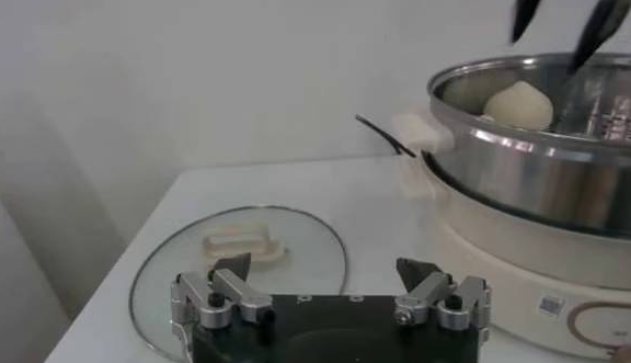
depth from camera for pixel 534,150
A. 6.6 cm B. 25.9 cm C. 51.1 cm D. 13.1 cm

B.

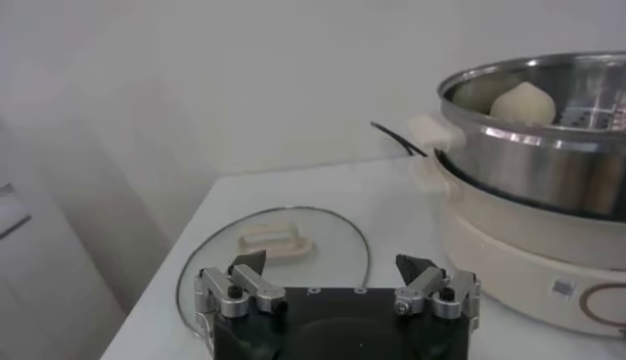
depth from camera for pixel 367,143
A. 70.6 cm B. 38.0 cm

A.

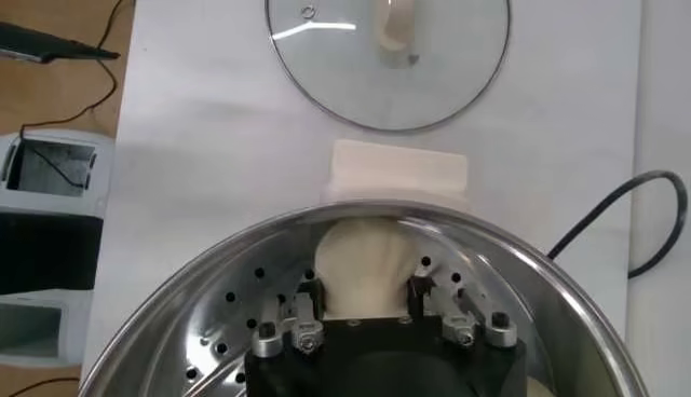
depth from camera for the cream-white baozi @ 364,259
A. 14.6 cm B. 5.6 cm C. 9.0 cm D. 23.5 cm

D.

